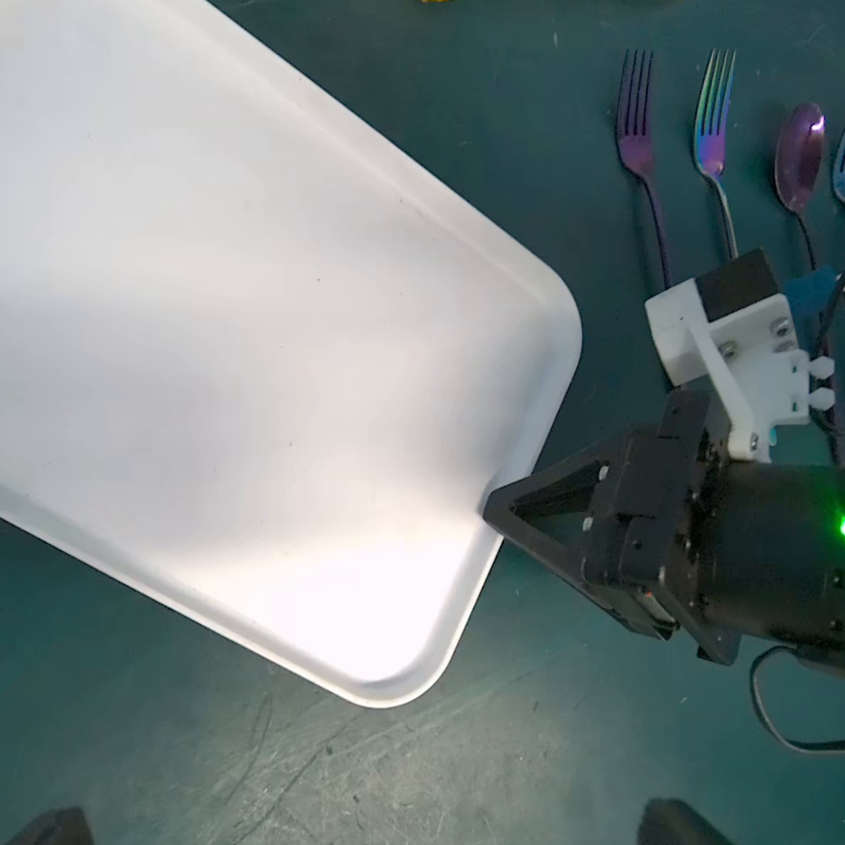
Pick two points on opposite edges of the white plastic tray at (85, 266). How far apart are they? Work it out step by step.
Physical size ~ 22.4 cm
Edge pixels: (38, 536), (294, 70)
Size in pixels = sqrt((294 - 38)**2 + (536 - 70)**2) = 532 px
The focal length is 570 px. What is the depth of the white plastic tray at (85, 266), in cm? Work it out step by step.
Depth = focal length * physical size / size in pixels = 570 * 22.4 / 532 = 24.0 cm
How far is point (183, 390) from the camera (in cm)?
24.2
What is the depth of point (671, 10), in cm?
33.1
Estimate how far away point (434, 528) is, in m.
0.270
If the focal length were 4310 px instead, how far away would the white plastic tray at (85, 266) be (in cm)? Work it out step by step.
Depth = focal length * physical size / size in pixels = 4310 * 22.4 / 532 = 181.5 cm
